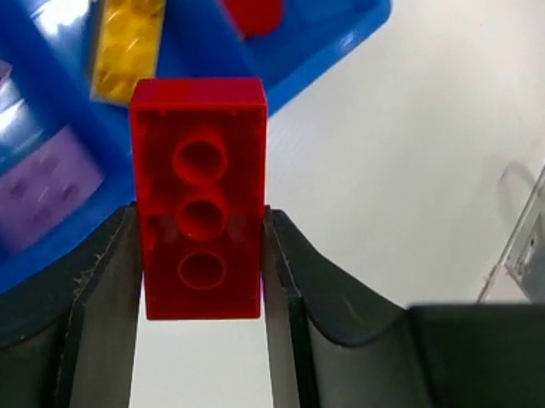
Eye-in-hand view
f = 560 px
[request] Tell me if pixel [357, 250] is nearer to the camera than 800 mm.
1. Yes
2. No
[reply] 1
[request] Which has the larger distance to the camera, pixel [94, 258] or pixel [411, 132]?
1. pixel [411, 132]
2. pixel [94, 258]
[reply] 1
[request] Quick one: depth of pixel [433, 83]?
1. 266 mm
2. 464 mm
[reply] 2
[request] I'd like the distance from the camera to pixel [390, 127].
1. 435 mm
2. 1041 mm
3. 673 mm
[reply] 1
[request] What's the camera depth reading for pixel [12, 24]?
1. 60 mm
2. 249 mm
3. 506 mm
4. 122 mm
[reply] 2
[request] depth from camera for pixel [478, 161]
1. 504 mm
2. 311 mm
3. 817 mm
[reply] 1
